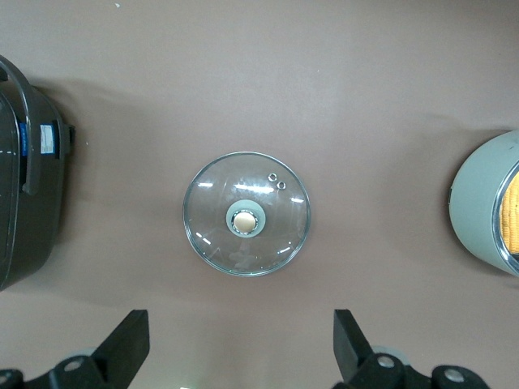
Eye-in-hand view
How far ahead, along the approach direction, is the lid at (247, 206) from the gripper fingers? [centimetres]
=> 39.3 cm ahead.
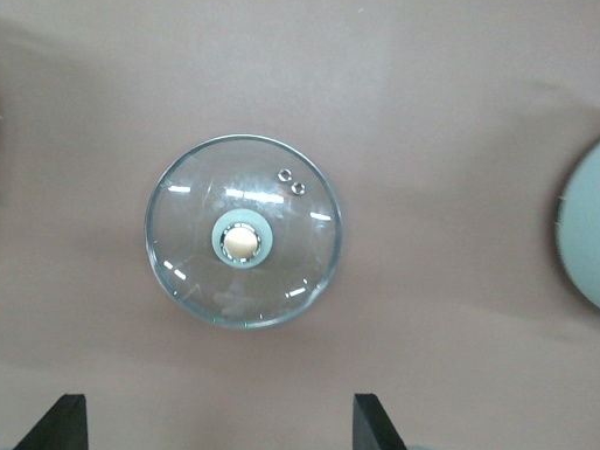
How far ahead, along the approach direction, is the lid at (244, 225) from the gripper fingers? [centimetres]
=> 34.9 cm ahead.
